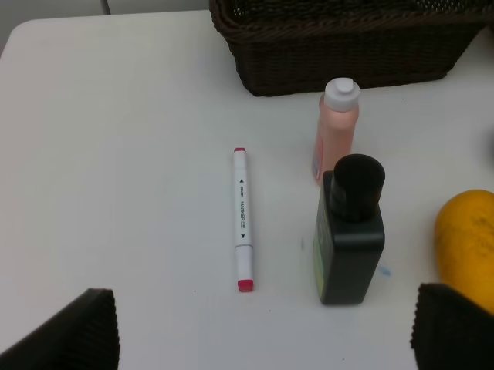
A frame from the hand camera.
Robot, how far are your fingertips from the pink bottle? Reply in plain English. The pink bottle is 28.3 cm away.
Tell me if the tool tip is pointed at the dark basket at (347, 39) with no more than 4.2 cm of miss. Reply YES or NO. NO
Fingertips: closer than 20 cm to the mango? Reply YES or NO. NO
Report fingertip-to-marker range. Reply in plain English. Something like 29.2 cm.
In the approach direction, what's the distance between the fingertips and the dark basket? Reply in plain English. About 38.0 cm along the axis.
